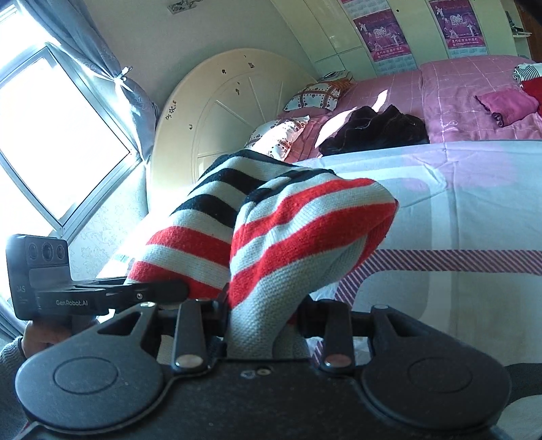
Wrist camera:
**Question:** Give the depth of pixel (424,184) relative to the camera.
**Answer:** 0.259 metres

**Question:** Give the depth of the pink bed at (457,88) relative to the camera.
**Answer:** 0.749 metres

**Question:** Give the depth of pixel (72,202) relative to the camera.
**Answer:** 0.949 metres

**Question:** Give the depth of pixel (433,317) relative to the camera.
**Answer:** 0.162 metres

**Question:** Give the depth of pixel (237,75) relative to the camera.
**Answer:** 1.409 metres

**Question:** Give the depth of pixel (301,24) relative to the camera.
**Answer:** 1.776 metres

